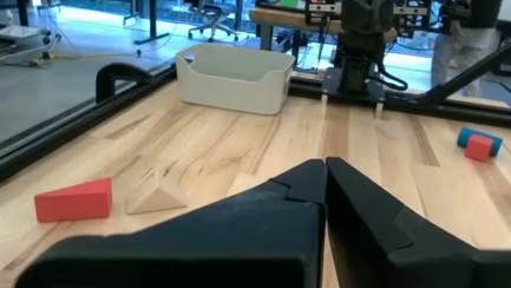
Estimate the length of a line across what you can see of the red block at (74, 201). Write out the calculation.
Actual span ≈ 3.1 cm
Endpoints: (72, 186), (77, 219)
Span in pixels = sqrt((77 - 72)^2 + (219 - 186)^2) = 33 px
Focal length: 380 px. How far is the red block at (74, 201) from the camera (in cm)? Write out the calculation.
Depth = focal length * actual span / span in pixels = 380 * 3.1 / 33 = 35.7 cm
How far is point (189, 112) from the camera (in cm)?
62.7
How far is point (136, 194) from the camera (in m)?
0.40
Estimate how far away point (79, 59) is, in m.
3.58
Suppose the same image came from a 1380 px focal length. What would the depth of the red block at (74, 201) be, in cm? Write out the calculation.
Depth = focal length * actual span / span in pixels = 1380 * 3.1 / 33 = 129.6 cm
